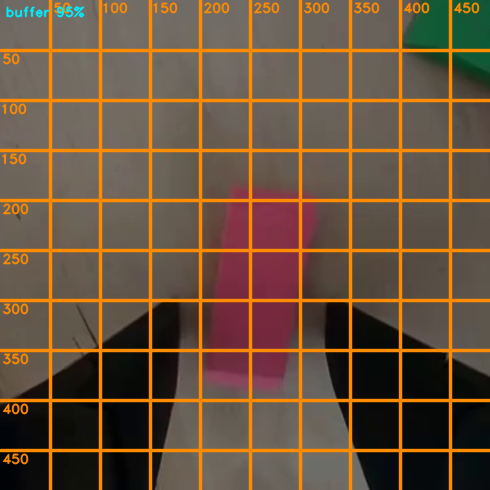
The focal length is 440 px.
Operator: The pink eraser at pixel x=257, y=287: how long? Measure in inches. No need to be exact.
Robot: Maybe 2 inches.
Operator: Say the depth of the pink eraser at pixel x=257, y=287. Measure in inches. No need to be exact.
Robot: Maybe 4 inches.
